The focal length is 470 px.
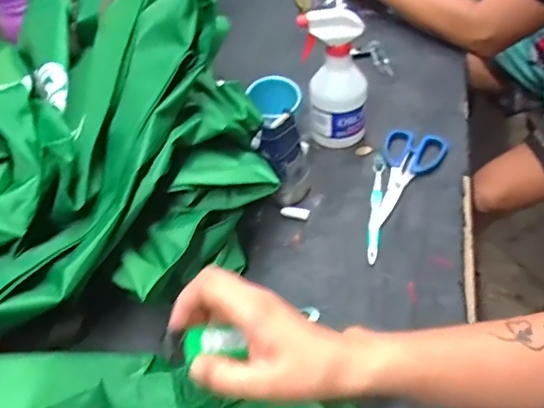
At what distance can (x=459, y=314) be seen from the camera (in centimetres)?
48.7

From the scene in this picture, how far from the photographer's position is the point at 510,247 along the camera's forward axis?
153.9 centimetres

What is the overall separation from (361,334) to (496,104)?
1063 millimetres

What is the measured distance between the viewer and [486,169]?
898 millimetres

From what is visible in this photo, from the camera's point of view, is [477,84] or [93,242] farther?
[477,84]

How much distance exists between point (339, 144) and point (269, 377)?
45.1cm

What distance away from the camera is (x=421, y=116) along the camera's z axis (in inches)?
29.19

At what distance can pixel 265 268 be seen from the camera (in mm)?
562

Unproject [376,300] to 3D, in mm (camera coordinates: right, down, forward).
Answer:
(115, 106, 516)

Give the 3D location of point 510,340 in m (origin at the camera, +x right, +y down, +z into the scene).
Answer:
(0.171, 0.098, 0.338)

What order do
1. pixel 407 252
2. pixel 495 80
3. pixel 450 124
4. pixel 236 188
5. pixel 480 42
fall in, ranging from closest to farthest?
1. pixel 236 188
2. pixel 407 252
3. pixel 450 124
4. pixel 480 42
5. pixel 495 80

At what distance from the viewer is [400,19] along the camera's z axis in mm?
910

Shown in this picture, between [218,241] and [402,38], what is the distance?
2.033 ft

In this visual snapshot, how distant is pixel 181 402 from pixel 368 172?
15.39 inches

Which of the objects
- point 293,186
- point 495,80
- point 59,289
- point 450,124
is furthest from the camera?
point 495,80

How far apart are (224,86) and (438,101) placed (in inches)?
15.60

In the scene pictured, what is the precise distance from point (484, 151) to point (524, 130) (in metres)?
0.102

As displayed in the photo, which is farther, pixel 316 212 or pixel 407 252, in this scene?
pixel 316 212

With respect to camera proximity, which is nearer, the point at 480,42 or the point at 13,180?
the point at 13,180

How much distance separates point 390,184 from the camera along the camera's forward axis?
0.611 meters

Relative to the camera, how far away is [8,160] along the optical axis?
0.448 metres

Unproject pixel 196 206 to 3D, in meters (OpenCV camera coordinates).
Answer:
(-0.076, 0.003, 0.474)

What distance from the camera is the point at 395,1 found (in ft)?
2.903
